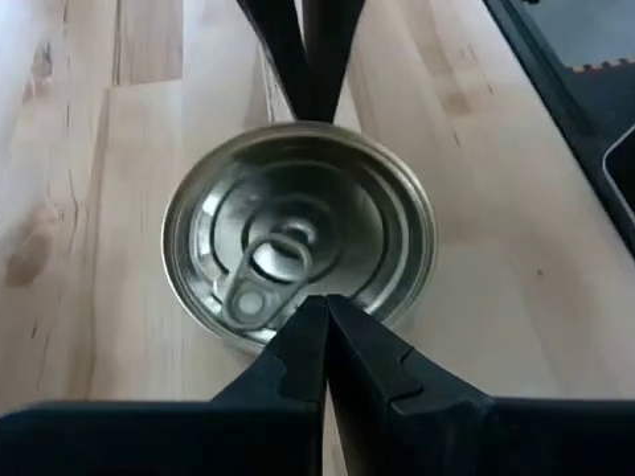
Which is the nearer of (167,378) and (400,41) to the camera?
(167,378)

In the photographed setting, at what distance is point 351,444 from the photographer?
79 mm

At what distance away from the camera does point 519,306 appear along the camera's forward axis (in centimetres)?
16.9

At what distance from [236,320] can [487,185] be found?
0.133 m

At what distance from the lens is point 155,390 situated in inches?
5.89

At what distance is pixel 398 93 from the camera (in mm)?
226

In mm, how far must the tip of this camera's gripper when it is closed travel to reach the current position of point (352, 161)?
57

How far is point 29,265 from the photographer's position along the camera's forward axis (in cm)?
17.3

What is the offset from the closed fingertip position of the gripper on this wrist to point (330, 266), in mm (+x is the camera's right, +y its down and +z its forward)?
(1, -11, 23)

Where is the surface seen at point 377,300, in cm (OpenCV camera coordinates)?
(1.8, 1.9, 13.0)

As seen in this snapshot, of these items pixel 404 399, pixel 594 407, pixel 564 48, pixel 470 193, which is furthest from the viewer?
pixel 564 48

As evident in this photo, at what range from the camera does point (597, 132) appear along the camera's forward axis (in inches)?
8.29

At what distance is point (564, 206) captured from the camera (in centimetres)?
19.3

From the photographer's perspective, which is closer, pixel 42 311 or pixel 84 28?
pixel 42 311

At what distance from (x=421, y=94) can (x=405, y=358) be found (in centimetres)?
18.6

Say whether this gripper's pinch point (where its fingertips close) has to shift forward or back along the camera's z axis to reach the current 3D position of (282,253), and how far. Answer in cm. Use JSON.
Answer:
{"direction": "forward", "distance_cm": 2.3}

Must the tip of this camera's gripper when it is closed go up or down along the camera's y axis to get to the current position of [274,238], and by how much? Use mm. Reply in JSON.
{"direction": "up", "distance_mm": 20}

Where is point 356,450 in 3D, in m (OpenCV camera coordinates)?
(0.007, 0.038, 0.076)

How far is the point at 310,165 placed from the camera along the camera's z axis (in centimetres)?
14.2

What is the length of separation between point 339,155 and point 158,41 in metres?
0.170

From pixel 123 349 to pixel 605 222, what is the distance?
20.4 cm

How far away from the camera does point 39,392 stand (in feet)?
0.485

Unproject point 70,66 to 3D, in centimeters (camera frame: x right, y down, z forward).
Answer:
(-14.1, -9.8, 23.6)

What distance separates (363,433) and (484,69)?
0.726 feet

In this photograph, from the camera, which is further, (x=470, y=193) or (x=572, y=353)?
(x=470, y=193)

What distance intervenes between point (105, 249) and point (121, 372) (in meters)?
0.055

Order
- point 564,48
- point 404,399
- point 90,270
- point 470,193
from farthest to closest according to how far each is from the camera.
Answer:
point 564,48, point 470,193, point 90,270, point 404,399
